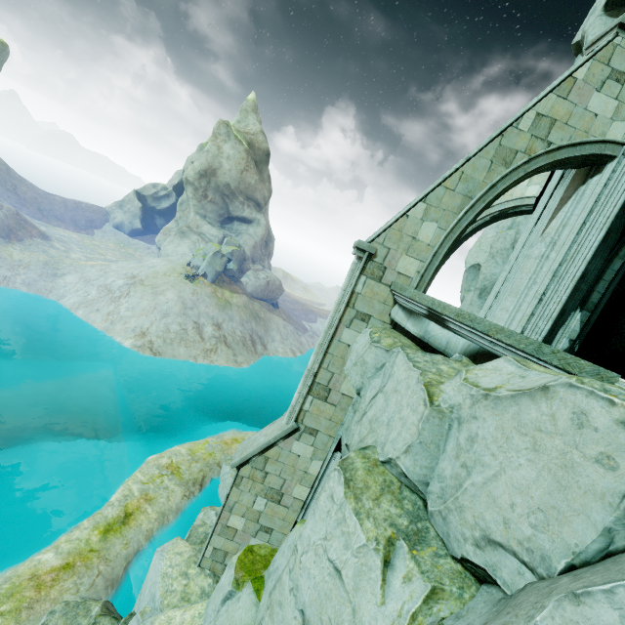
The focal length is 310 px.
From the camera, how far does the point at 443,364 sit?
14.5ft

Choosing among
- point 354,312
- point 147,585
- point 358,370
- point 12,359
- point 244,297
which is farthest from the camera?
point 244,297

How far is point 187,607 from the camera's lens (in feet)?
23.8

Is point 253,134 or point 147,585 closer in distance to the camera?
point 147,585

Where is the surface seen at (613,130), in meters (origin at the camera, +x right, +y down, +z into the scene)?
(6.33, -3.82, 6.56)

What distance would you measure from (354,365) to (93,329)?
1314 inches

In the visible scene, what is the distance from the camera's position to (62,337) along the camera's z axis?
29812 mm

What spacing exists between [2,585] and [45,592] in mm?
1425

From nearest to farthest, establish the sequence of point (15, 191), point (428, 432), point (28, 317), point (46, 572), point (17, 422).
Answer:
point (428, 432) → point (46, 572) → point (17, 422) → point (28, 317) → point (15, 191)

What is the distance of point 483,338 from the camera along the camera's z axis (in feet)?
15.1

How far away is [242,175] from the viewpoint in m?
47.3

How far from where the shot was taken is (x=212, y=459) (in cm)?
2006

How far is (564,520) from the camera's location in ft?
6.63

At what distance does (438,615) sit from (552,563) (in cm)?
107

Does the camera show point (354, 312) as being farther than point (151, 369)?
No

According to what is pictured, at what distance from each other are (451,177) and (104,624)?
14.1 meters

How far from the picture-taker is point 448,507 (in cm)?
292

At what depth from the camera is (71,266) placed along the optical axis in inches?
1407

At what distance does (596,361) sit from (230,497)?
673 inches

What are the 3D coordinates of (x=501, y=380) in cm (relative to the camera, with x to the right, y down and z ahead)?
(183, 66, 303)

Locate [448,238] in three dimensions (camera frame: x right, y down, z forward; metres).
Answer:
(3.08, -1.67, 7.06)

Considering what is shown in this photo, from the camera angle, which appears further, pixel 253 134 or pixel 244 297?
pixel 253 134

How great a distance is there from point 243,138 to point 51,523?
4906 cm
